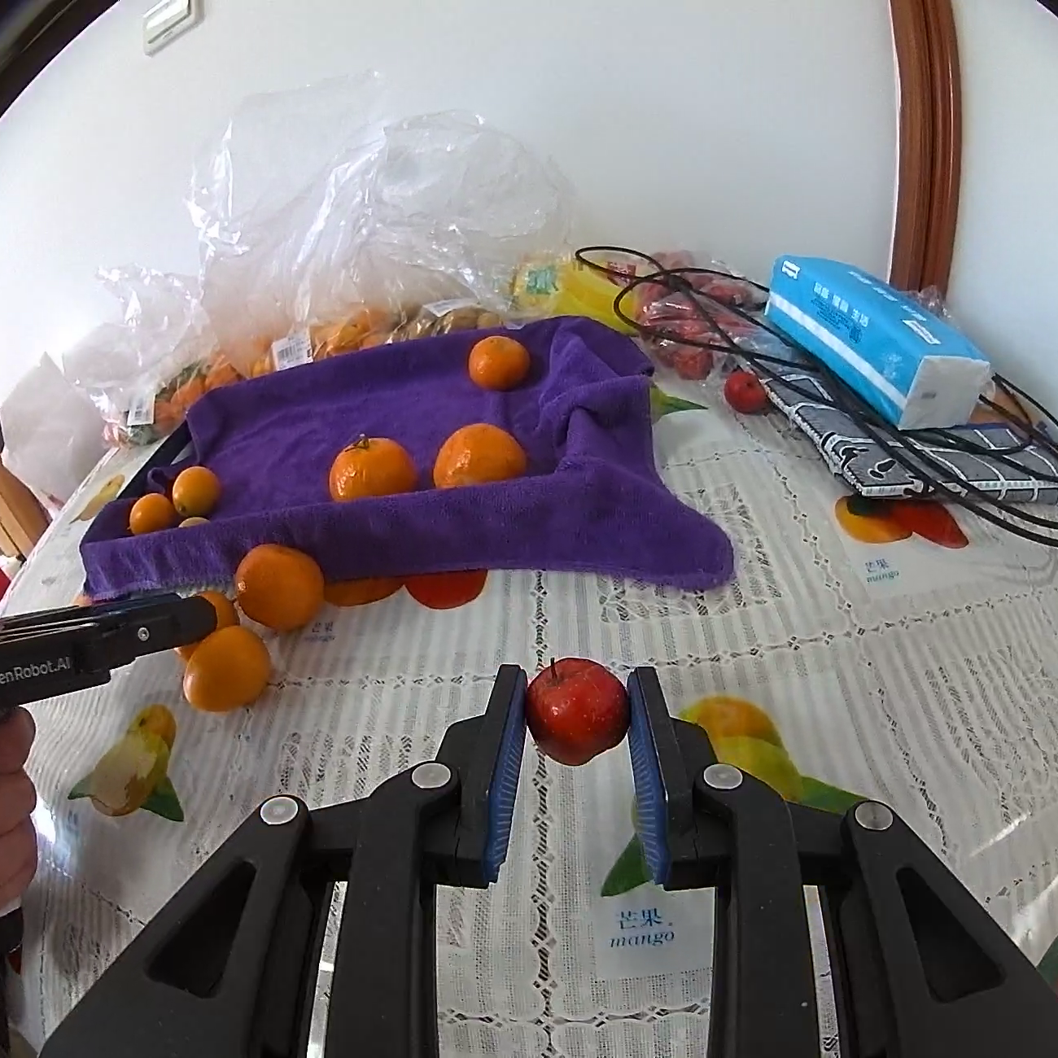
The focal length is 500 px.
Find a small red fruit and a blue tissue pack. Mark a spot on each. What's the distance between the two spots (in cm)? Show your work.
Small red fruit: pixel (578, 710), depth ≈ 10.2 cm
Blue tissue pack: pixel (903, 358), depth ≈ 22.3 cm
Difference across the image ≈ 23.4 cm
Depth difference = 22.3 − 10.2 = 12.1 cm
Straight-line distance = √(difference across the image² + depth difference²) = √(23.4² + 12.1²) = 26.3 cm
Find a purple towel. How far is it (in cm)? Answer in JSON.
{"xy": [592, 504], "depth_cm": 19.4}
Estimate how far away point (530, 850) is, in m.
0.128
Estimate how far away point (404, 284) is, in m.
0.371
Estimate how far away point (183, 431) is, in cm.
31.1
